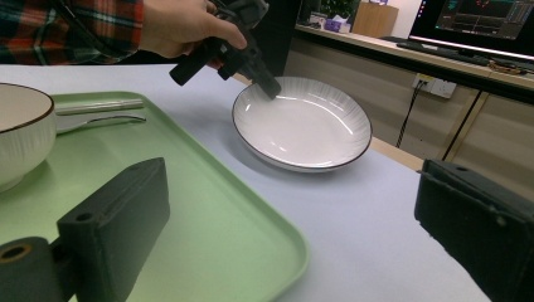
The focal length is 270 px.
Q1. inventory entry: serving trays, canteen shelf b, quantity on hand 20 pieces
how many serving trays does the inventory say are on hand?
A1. the inventory says there are 20 pieces on hand.

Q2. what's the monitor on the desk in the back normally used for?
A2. showing what's on a computer

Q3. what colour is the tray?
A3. light green

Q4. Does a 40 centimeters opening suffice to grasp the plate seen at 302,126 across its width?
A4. yes

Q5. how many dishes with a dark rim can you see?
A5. there are two dishes with a dark rim.

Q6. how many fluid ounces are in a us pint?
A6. there are 16 us fluid ounces in a us pint.

